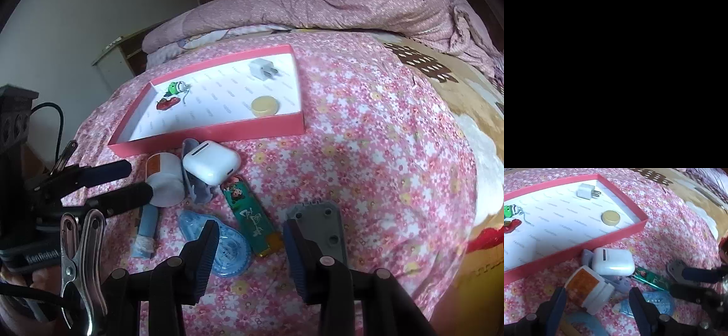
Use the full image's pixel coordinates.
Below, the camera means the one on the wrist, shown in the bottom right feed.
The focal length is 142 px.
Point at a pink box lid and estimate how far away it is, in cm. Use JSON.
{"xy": [556, 257], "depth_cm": 16.5}
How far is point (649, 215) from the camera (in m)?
0.27
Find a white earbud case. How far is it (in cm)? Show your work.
Position in the image: (613, 261)
Opposite edges: (592, 260), (634, 264)
Size in pixels = √((634 − 592)² + (264 − 260)²) = 42 px
Actual size ≈ 5.3 cm
Distance = focal length × actual size / size in pixels = 142 × 5.3 / 42 = 17.9 cm
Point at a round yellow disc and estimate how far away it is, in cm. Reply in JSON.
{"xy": [610, 217], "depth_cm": 23.4}
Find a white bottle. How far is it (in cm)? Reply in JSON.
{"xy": [588, 289], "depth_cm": 13.5}
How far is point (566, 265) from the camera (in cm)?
18.6
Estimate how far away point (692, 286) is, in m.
0.12
